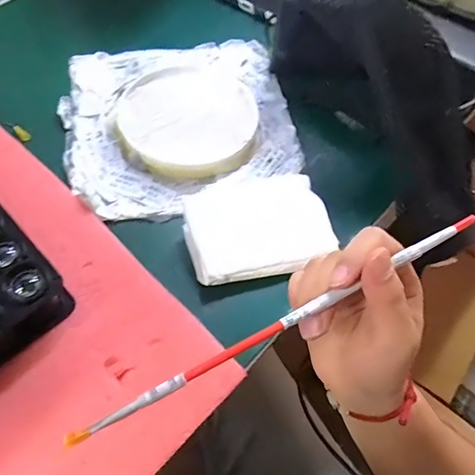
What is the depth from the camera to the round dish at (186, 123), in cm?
39.0
